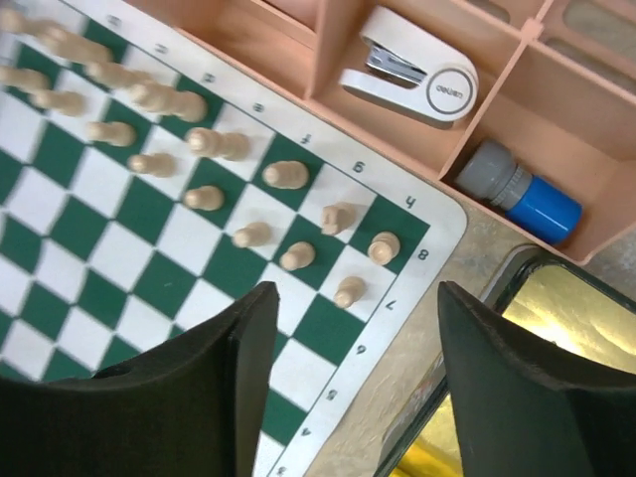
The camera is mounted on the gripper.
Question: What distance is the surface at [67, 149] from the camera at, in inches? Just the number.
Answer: 12.3

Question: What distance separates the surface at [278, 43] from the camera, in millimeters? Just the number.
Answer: 253

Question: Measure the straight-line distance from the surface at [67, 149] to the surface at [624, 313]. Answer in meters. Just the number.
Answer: 0.364

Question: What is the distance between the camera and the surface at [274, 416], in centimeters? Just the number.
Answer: 29.8

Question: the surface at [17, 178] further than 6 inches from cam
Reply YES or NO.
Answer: YES.

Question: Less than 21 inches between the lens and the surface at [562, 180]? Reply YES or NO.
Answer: YES.

